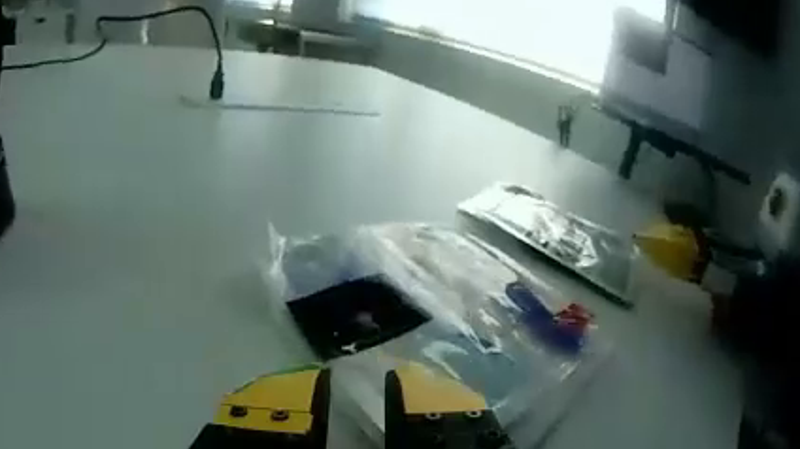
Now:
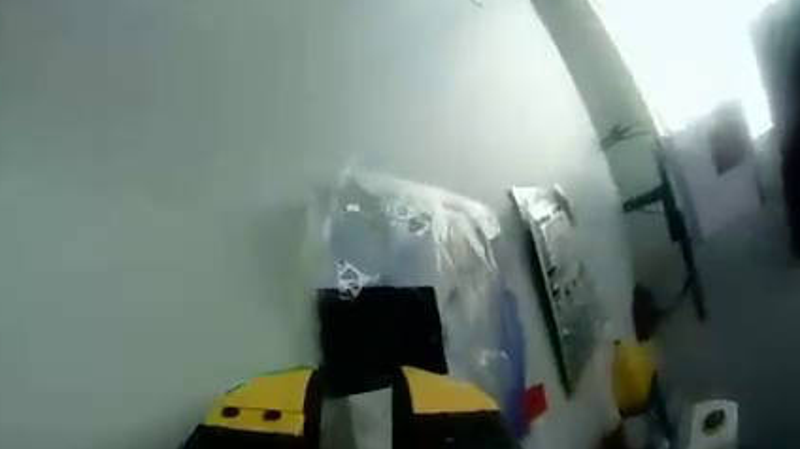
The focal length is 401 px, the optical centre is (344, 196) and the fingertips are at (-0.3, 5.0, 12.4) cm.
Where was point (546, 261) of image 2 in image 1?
[521, 231]
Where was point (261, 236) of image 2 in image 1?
[230, 290]
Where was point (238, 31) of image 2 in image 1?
[181, 199]
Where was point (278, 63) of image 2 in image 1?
[215, 205]
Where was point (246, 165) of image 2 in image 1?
[207, 258]
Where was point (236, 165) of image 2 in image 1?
[200, 260]
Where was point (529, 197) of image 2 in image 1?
[475, 201]
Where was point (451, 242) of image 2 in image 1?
[398, 247]
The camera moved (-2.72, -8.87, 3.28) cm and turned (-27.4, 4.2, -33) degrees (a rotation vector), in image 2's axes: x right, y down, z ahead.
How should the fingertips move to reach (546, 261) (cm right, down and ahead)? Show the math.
Same point in image 1: (521, 231)
Lens distortion: large, but it has little effect on this depth
Without the rotation = (521, 231) rotated by (27.4, -4.2, 33) degrees = (498, 130)
Shift in y = 130 - 261 = -131 px
Pixels from centre = 130 - 196 = -66 px
Depth = (focal length * move down - pixels from centre * move ahead) / shift = (401 * (-8.87) - (-66) * 3.28) / (-131) = (-3556.87 - (-216.48)) / (-131) = -3340.39 / (-131) = 25.5 cm
Right of the camera: about 14.2 cm
Down from the camera: about 4.6 cm
Offset = (right, down, depth) - fingertips = (14.2, 4.6, 25.5) - (-0.3, 5.0, 12.4) = (14.5, -0.4, 13.1) cm
Would the fingertips close on that exact spot? no
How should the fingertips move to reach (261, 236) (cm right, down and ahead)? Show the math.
Same point in image 1: (230, 290)
Lens distortion: small
Without the rotation = (230, 290) rotated by (27.4, -4.2, 33) degrees = (214, 12)
Shift in y = 12 - 236 = -224 px
Pixels from centre = 12 - 196 = -184 px
Depth = (focal length * move down - pixels from centre * move ahead) / shift = (401 * (-8.87) - (-184) * 3.28) / (-224) = (-3556.87 - (-603.52)) / (-224) = -2953.35 / (-224) = 13.2 cm
Right of the camera = (x - centre x) * depth / focal length = (261 - 344) * 13.2 / 401 = -2.7 cm
Down from the camera = (y - centre y) * depth / focal length = (236 - 196) * 13.2 / 401 = 1.3 cm
Offset = (right, down, depth) - fingertips = (-2.7, 1.3, 13.2) - (-0.3, 5.0, 12.4) = (-2.4, -3.7, 0.8) cm
Would the fingertips close on that exact spot? no
